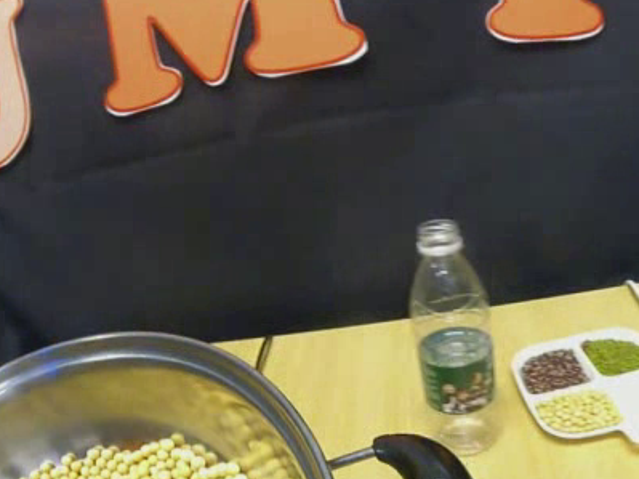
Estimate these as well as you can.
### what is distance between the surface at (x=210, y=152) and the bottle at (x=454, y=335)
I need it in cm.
About 44.2 cm

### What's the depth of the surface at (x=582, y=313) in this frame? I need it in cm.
About 54.5 cm

